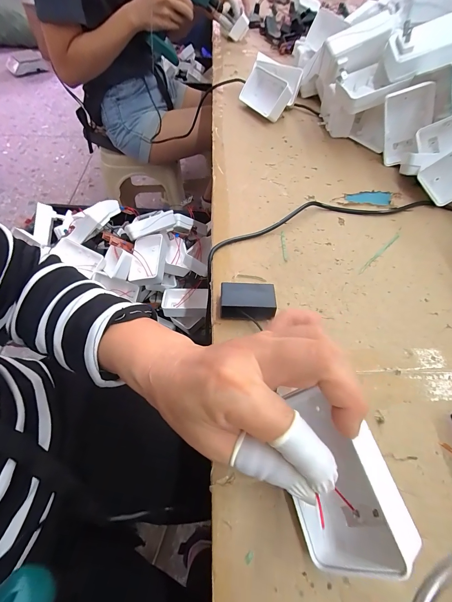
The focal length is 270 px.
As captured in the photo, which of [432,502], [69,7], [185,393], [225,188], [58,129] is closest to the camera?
[185,393]

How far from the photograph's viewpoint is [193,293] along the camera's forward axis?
0.533m

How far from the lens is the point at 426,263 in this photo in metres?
0.299

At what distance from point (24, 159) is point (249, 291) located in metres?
2.296

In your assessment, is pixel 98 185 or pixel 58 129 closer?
pixel 98 185

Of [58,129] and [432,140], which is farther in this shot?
[58,129]

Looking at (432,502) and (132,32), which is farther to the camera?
(132,32)

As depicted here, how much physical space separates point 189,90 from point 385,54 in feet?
2.732

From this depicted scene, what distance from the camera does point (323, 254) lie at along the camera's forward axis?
0.301 meters

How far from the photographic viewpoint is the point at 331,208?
344mm

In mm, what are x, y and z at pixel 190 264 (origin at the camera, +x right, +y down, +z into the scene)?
(-65, -67, 500)

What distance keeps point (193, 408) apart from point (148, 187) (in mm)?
1563

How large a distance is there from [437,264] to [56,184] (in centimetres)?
201.6

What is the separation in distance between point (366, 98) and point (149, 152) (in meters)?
0.734

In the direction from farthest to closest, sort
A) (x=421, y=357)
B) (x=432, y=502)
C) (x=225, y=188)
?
(x=225, y=188) → (x=421, y=357) → (x=432, y=502)

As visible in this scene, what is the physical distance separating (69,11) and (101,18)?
69 millimetres

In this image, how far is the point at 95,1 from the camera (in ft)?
2.079

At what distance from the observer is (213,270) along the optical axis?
0.280 metres

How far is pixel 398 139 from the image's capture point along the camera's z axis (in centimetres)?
40.7

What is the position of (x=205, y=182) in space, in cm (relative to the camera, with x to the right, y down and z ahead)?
(-10.6, -62.5, 144.2)

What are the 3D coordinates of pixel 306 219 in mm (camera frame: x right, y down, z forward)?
(98, -99, 332)

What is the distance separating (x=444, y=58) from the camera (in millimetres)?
352

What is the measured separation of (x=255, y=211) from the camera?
1.107 ft
